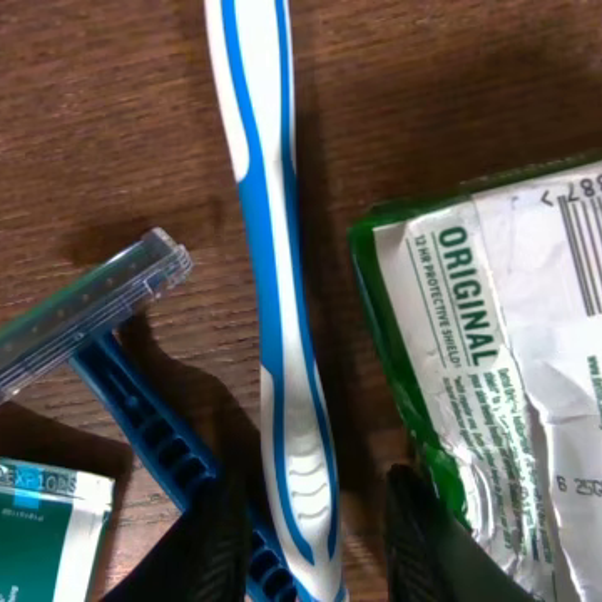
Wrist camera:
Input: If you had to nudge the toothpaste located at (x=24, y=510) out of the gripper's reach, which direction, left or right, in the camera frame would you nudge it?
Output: Left.
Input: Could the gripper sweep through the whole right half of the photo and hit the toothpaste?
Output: No.
